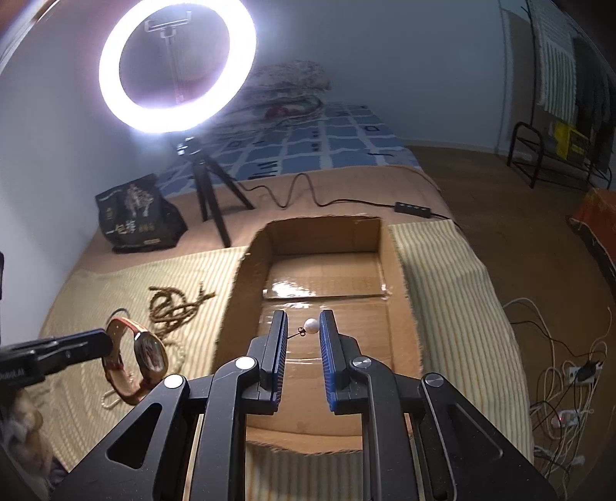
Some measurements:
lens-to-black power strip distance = 38.1 centimeters
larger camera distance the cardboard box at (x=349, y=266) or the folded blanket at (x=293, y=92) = the folded blanket
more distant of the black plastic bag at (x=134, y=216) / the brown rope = the black plastic bag
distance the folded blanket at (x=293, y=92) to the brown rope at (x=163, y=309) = 101.0 centimeters
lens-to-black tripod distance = 35.7 centimeters
